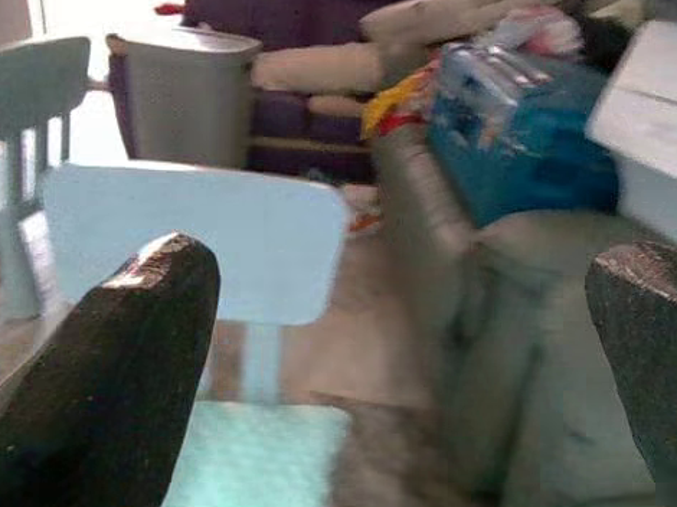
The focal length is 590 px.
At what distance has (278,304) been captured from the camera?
2.206ft

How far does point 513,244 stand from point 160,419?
2.465ft

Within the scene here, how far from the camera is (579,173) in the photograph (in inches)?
33.17

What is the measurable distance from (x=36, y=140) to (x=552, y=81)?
0.976m

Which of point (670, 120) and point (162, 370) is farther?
point (670, 120)

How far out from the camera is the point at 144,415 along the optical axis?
72mm

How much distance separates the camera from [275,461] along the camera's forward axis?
617mm

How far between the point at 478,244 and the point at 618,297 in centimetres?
76.2

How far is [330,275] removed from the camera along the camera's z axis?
2.199 ft

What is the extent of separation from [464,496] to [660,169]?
61.3 centimetres

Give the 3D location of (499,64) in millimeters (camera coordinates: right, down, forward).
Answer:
(292, -344, 1035)

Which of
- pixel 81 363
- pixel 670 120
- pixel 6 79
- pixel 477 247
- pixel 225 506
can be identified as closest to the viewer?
pixel 81 363

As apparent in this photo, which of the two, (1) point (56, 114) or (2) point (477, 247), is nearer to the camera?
(2) point (477, 247)

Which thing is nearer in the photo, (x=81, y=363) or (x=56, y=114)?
(x=81, y=363)

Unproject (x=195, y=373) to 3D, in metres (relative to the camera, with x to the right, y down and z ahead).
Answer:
(-0.022, 0.019, 0.094)

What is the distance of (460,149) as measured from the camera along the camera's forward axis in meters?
1.062

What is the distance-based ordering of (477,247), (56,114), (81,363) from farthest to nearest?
(56,114) → (477,247) → (81,363)

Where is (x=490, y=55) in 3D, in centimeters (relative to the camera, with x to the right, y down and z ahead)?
(29.4, -38.2, 109.9)

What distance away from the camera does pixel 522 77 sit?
3.100 feet

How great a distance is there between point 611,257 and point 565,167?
0.807m

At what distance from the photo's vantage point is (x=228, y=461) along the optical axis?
611 mm

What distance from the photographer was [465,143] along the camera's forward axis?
3.398 feet

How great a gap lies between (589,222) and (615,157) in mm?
118
